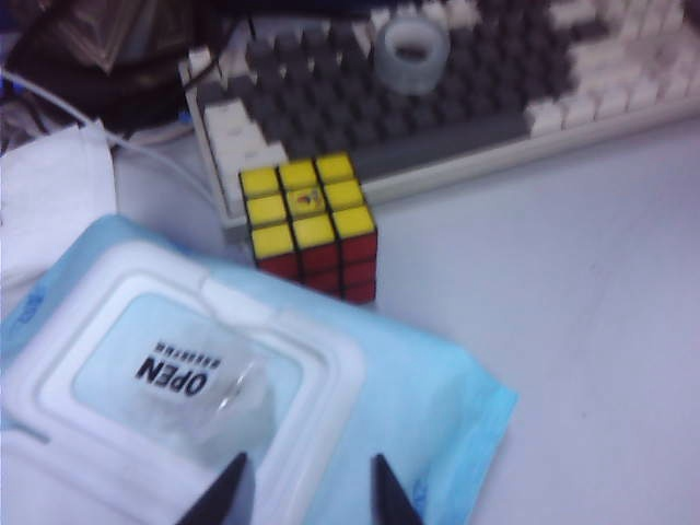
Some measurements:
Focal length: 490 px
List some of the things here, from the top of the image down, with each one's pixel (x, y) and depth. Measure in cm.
1. clear tape roll: [411, 51], 31.3 cm
2. gray and white keyboard: [523, 81], 31.9 cm
3. white cable: [194, 182], 31.5 cm
4. white tissue: [53, 186], 31.1 cm
5. Rubik's cube: [311, 222], 22.7 cm
6. blue wet wipes pack: [137, 366], 18.1 cm

